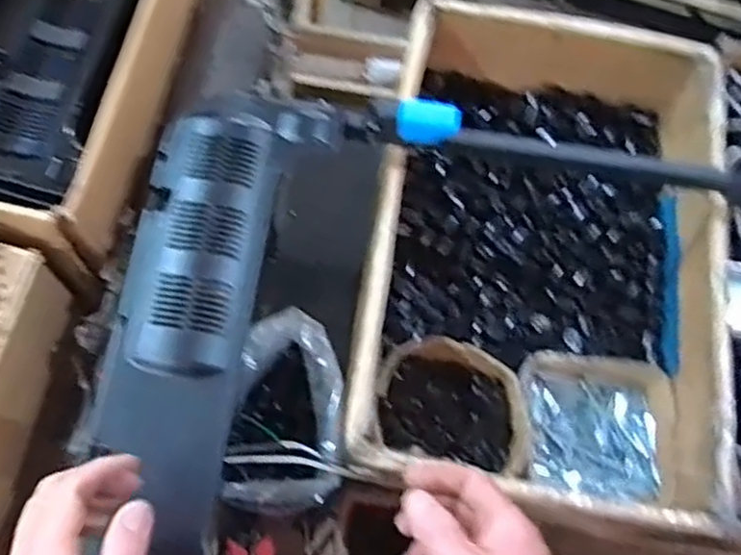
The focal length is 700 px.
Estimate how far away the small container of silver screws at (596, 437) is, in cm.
75.6
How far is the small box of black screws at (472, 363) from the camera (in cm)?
76.2
